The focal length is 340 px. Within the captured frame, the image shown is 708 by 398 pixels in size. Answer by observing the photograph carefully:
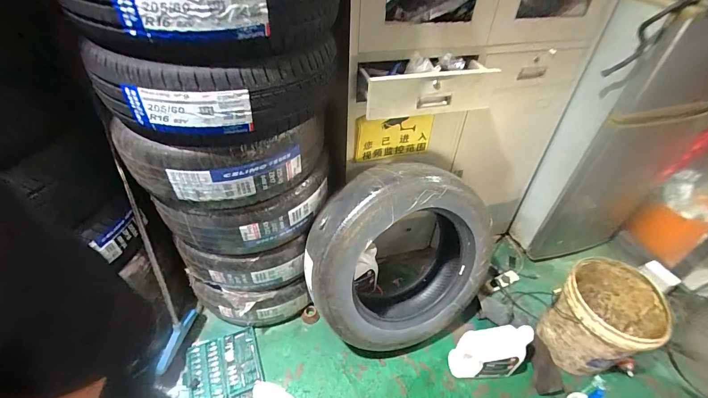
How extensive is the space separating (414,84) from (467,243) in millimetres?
643

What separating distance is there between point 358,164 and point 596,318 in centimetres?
94.1

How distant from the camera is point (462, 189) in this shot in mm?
1168

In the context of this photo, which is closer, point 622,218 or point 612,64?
point 612,64

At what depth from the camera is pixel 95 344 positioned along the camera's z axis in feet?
0.886

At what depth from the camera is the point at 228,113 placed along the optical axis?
75.1 centimetres

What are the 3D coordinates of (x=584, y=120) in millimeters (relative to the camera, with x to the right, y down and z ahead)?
(854, -291, 1275)

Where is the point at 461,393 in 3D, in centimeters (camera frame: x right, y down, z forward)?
(40.3, 73.0, 129.0)

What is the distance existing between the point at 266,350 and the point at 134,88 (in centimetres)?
107.6

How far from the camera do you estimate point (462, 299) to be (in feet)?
4.402

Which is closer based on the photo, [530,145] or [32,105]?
[32,105]

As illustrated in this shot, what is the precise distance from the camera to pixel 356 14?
32.12 inches

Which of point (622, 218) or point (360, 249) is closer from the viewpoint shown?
point (360, 249)

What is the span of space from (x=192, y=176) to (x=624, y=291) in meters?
1.498

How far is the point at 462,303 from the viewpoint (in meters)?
1.354

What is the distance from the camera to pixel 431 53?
3.304ft

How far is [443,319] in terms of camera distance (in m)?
1.302

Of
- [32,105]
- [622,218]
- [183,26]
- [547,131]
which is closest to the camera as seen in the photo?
[183,26]

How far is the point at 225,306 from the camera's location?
51.97 inches

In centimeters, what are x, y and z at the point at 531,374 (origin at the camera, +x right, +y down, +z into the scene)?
(67.2, 66.5, 130.1)

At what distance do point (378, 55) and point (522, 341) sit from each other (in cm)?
103.7

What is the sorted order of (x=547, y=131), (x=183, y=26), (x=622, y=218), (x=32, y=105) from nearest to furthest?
(x=183, y=26) < (x=32, y=105) < (x=547, y=131) < (x=622, y=218)

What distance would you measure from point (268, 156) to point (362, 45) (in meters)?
0.411
